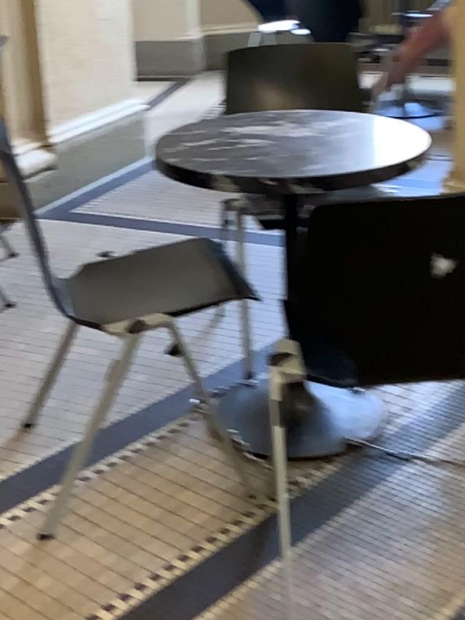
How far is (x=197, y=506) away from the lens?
2609 millimetres

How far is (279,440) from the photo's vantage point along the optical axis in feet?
7.86

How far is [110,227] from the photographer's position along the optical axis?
4.48 metres

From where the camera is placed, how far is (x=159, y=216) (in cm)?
462

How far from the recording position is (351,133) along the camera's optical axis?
273 centimetres

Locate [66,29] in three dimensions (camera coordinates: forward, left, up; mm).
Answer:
(4824, 704, 1176)

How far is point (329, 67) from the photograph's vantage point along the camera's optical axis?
3391mm

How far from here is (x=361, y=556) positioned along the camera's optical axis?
2.41m

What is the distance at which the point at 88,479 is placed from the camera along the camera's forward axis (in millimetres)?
2684

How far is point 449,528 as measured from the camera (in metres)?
2.47

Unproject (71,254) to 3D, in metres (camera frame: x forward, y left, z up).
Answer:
(4.08, 0.56, 0.19)
